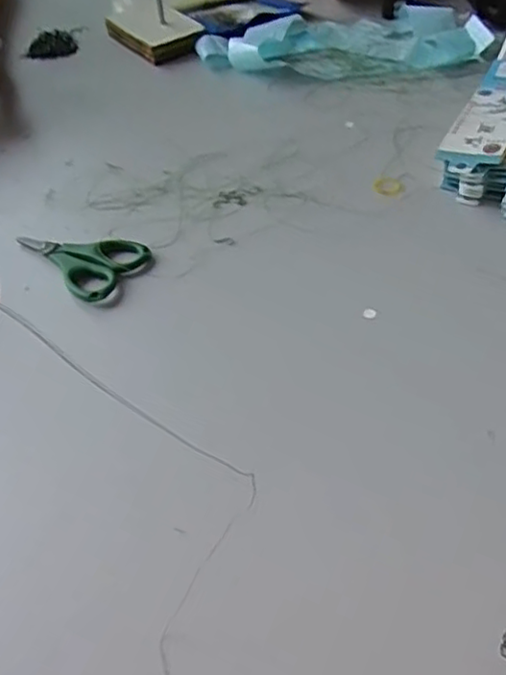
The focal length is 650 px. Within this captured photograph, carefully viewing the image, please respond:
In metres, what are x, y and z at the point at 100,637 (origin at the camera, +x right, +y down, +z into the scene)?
(-0.082, 0.160, 0.340)

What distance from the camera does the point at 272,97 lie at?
584 mm

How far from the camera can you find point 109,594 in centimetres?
35.1

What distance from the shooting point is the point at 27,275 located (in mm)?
428

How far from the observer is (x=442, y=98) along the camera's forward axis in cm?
57.3

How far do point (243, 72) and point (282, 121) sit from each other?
103 mm

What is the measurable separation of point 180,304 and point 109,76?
309mm

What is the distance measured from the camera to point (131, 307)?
41.4 centimetres

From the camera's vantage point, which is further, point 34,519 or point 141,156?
point 141,156

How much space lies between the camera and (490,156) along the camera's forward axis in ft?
1.481

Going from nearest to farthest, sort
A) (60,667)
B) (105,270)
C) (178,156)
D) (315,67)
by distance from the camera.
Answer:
(60,667) < (105,270) < (178,156) < (315,67)

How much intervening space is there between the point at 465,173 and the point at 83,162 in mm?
291

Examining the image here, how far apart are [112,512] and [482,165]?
0.335 m

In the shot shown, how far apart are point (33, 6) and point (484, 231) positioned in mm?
552

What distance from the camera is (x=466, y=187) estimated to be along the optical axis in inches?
18.18

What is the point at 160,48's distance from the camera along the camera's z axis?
2.076 ft

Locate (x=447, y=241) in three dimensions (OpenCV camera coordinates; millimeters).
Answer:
(135, -66, 449)

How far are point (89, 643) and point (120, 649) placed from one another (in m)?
0.017

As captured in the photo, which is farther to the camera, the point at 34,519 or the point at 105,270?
the point at 105,270

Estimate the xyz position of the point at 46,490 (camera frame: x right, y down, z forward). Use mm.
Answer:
(-112, 83, 352)

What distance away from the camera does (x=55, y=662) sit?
0.323m

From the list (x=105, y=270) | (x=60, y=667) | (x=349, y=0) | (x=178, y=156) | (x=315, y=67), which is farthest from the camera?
(x=349, y=0)

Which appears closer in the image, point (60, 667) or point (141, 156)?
point (60, 667)
